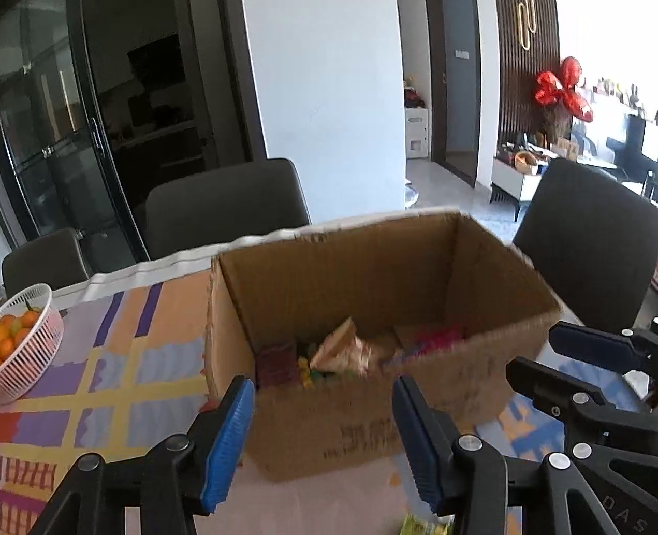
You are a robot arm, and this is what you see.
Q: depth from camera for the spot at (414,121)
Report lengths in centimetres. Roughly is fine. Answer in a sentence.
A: The spot at (414,121) lies at roughly 319 cm from the camera.
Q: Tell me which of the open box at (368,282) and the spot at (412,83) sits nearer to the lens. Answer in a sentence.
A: Out of the open box at (368,282) and the spot at (412,83), closest to the camera is the open box at (368,282).
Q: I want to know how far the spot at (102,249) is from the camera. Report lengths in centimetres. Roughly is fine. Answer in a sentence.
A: The range from the camera to the spot at (102,249) is 144 cm.
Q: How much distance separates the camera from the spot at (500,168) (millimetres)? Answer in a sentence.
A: Looking through the camera, the spot at (500,168) is about 2083 mm away.
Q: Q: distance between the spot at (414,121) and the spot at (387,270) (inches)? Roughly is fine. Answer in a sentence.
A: distance from the spot at (414,121) to the spot at (387,270) is roughly 135 in
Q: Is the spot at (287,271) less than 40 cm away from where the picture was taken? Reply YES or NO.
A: YES.
